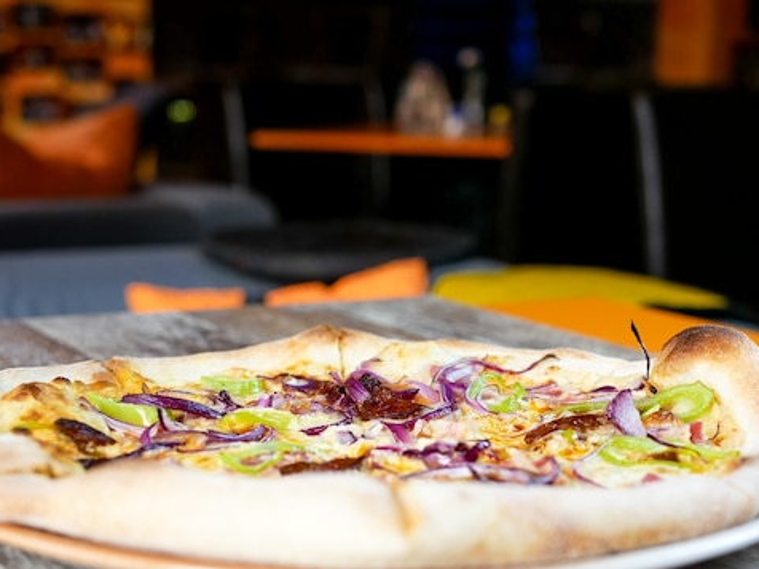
Of the green pepper slice near (656, 450) and the pizza crust near (353, 499), the camera is farther from the green pepper slice.
In this image, the depth of the pizza near (365, 447) is roughly 74.5 cm.
